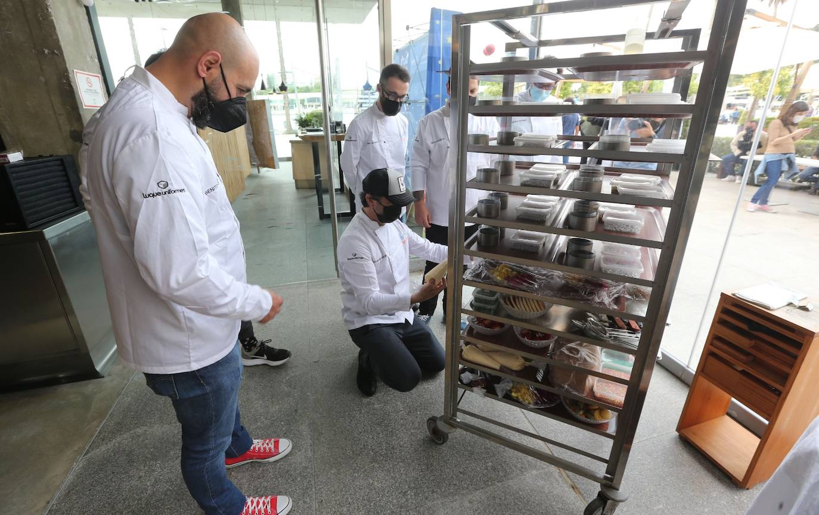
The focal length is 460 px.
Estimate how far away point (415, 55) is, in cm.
281.3
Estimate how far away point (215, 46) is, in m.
1.02
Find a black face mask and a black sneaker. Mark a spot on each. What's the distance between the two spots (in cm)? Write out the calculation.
Black face mask: pixel (219, 109), depth ≈ 111.5 cm
Black sneaker: pixel (262, 353), depth ≈ 208.0 cm
Gap in the image plane ≈ 82.8 cm
Depth gap = 208.0 − 111.5 = 96.5 cm
Distance = √(gap in the image plane² + depth gap²) = √(82.8² + 96.5²) = 127.2 cm
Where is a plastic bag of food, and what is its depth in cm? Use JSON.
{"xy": [578, 361], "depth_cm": 136.2}
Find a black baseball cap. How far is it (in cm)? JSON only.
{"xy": [387, 186], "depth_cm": 157.5}
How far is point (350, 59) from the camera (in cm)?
262.8
